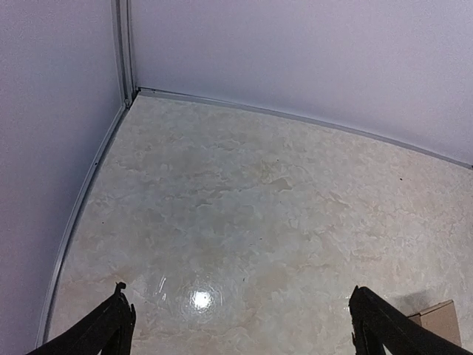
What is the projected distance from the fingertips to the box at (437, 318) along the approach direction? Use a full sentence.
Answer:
The axial distance from the jaws to the box at (437, 318) is 9.9 centimetres.
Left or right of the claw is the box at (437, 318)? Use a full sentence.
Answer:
Compared with the jaws, the box at (437, 318) is off to the right.
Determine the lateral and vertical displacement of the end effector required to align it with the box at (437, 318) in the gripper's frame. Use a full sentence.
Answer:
Aligning the claw with the box at (437, 318) in the gripper's frame takes 32.8 centimetres to the right and 24.8 centimetres down.
